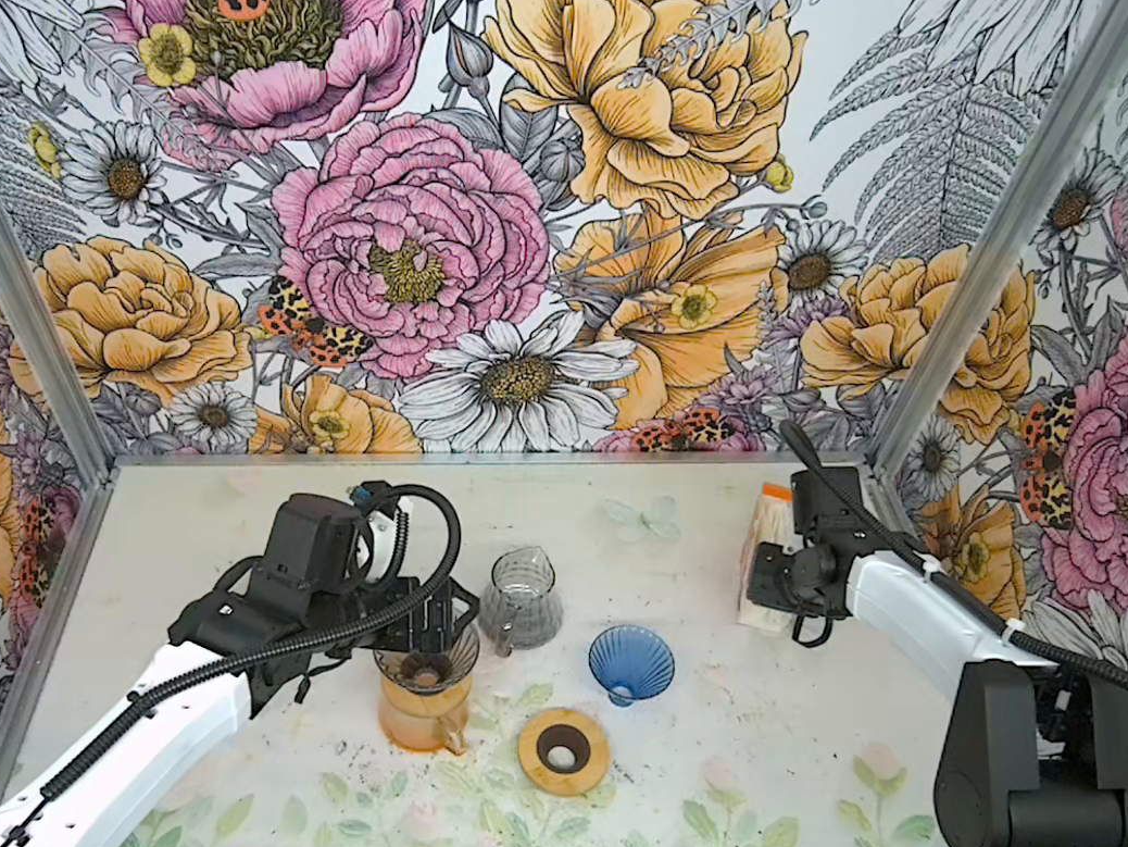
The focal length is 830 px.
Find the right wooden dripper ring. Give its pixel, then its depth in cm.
(564, 785), 89.1 cm
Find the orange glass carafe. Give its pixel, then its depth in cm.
(411, 721), 89.4 cm
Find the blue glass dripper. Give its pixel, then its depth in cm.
(629, 663), 97.5 cm
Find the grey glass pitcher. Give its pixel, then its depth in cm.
(530, 613), 98.9 cm
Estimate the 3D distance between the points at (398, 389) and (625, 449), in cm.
36.6
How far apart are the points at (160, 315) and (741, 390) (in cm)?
81.3
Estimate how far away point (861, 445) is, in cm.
127.4
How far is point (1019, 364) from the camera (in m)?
0.99
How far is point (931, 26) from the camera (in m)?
0.84
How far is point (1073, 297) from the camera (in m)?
0.90
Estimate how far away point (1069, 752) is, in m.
0.54
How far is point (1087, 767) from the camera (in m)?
0.51
